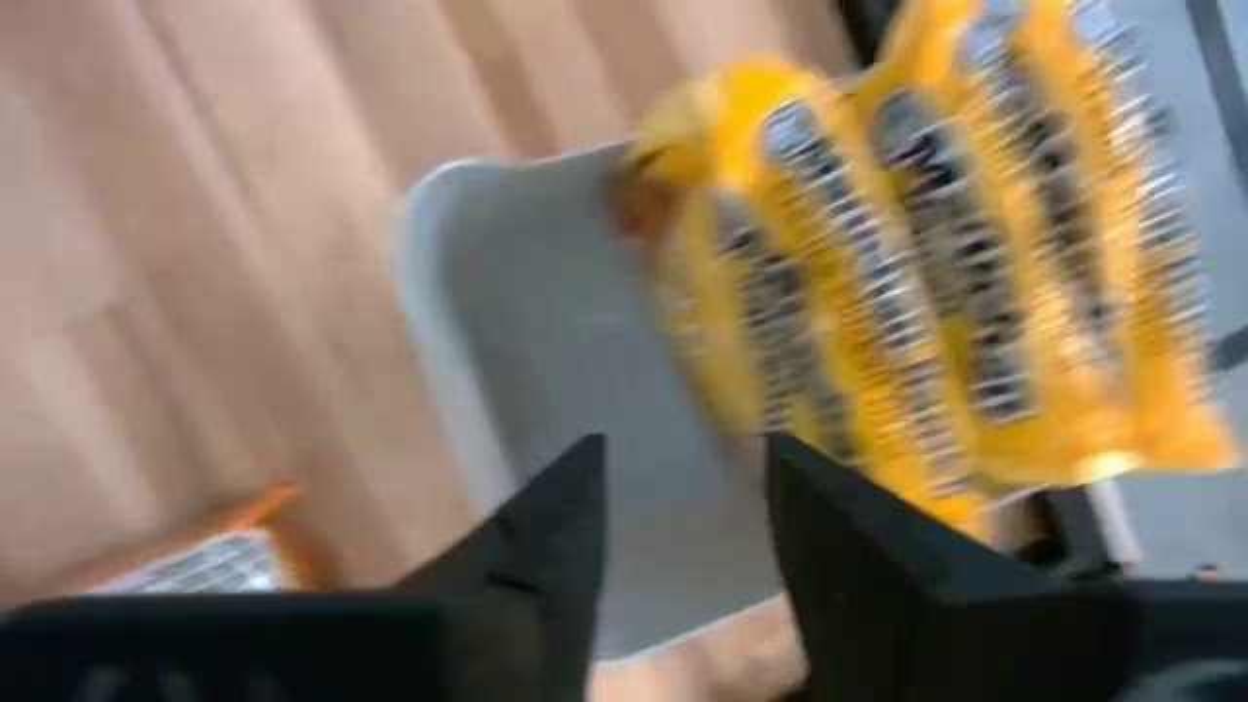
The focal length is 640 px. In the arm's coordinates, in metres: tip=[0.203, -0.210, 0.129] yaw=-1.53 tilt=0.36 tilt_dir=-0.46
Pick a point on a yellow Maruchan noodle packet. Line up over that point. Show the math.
Yellow Maruchan noodle packet: at (800, 260)
Where the gripper would land: (599, 385)
Gap right in the picture ≈ 0.036 m
Gap up in the picture ≈ 0.040 m
Picture right, in the arm's axes = (cos(yaw), sin(yaw)) = (cos(-1.53), sin(-1.53)) = (0.041, -0.999)
Picture up, in the arm's axes = (-sin(yaw), cos(yaw)) = (0.999, 0.041)
Move = gap right × picture right + gap up × picture up = 0.036 × (0.041, -0.999) + 0.040 × (0.999, 0.041) = (0.041, -0.034) m
New position = tip + move = (0.203, -0.210) + (0.041, -0.034) = (0.244, -0.244) m
Distance to move = √(0.041² + (-0.034)²) = 0.053 m
Lined up to begin with (within 0.02 m)? 0.053 ≥ 0.02, so no
